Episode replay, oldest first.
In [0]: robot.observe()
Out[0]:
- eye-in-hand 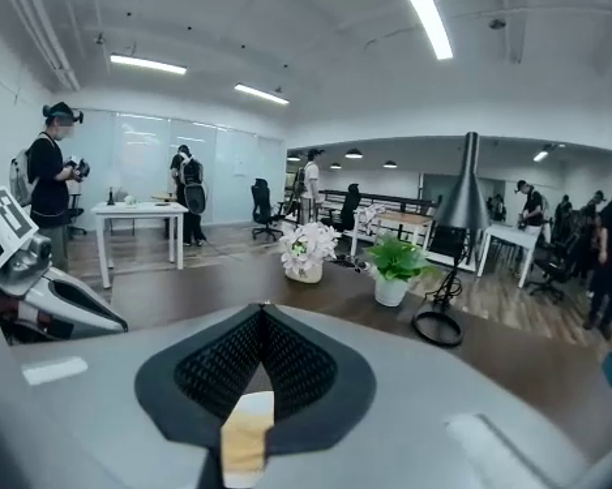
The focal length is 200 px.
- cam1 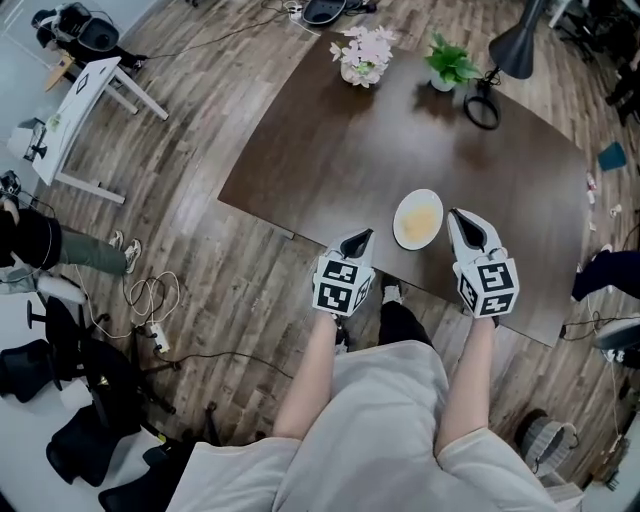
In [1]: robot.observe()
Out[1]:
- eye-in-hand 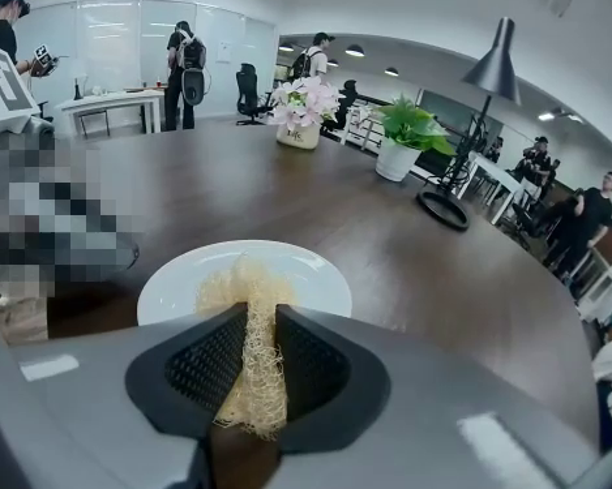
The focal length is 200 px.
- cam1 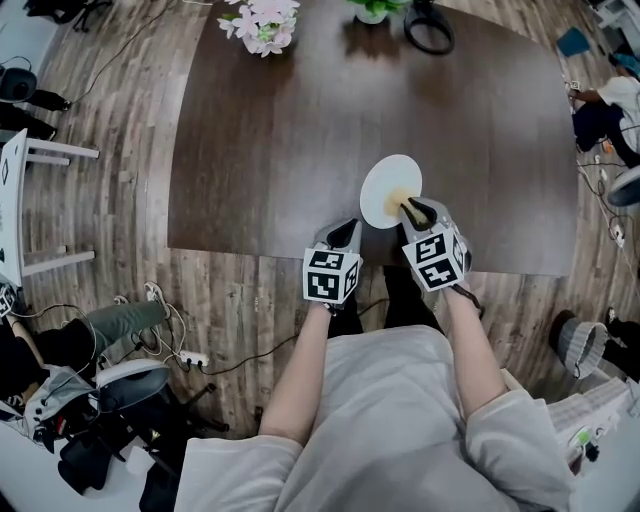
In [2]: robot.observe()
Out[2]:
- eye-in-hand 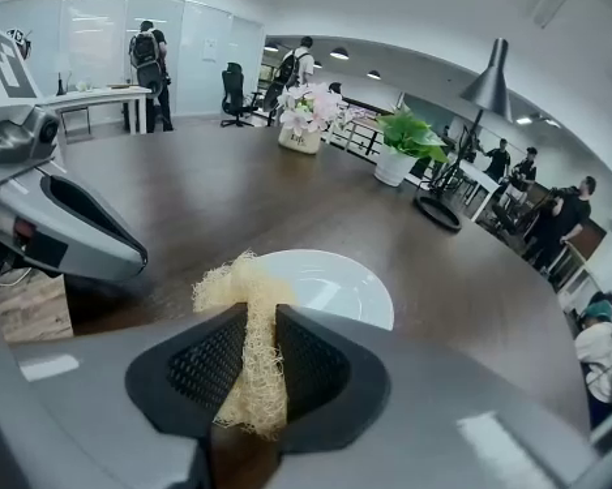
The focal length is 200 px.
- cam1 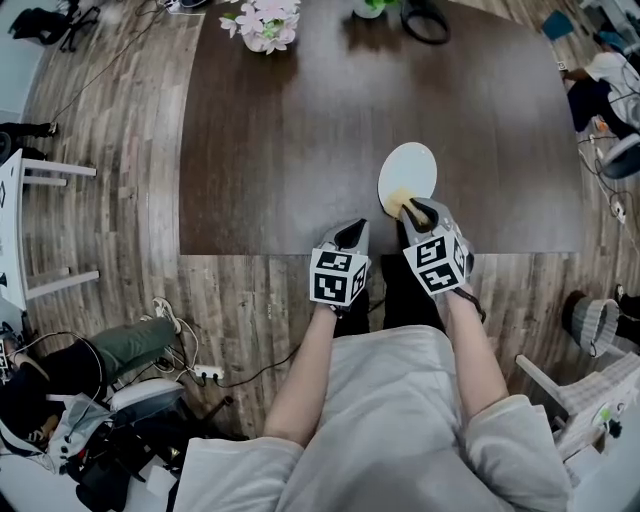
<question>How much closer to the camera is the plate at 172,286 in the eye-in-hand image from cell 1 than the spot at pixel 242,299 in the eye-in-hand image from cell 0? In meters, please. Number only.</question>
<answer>0.36</answer>
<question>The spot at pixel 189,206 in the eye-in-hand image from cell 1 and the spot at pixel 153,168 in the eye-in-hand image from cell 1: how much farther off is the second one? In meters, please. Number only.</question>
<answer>0.04</answer>
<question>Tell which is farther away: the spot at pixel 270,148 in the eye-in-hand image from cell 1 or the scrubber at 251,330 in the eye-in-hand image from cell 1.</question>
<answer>spot at pixel 270,148 in the eye-in-hand image from cell 1</answer>
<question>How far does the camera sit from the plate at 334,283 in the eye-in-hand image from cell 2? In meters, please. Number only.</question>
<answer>0.21</answer>
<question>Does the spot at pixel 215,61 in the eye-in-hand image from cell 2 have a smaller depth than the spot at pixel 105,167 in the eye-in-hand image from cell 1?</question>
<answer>no</answer>
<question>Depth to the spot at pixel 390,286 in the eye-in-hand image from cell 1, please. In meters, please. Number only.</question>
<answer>0.23</answer>
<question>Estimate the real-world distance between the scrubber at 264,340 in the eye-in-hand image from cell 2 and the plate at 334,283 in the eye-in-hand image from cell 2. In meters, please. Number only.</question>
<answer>0.11</answer>
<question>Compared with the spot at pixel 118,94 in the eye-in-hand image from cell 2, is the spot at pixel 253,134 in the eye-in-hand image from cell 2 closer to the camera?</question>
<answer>yes</answer>
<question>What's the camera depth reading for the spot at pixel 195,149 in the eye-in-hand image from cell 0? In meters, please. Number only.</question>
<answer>3.46</answer>
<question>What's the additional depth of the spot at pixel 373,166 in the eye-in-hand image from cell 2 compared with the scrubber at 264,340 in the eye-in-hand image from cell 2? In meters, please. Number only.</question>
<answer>0.52</answer>
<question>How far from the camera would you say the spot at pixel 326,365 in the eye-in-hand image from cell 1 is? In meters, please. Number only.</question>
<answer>0.08</answer>
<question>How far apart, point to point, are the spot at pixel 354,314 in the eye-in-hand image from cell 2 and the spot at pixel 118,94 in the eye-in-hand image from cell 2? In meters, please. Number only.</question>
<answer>1.86</answer>
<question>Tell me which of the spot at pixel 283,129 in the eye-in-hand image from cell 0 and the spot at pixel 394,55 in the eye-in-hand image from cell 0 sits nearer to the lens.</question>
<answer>spot at pixel 394,55 in the eye-in-hand image from cell 0</answer>
